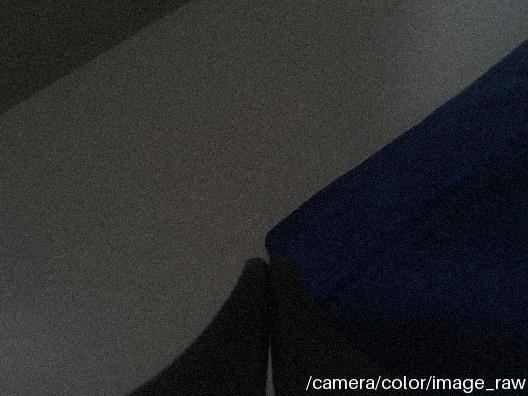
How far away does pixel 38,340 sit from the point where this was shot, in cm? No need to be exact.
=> 27
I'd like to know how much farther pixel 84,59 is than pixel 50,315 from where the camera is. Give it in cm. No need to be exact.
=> 19
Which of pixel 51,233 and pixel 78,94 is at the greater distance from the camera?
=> pixel 78,94
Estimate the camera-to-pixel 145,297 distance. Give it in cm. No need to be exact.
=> 27
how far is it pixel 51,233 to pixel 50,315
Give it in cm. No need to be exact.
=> 7
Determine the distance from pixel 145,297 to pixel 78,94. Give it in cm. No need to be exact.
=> 24
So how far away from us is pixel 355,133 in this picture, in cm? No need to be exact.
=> 30
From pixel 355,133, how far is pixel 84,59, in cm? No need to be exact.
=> 33
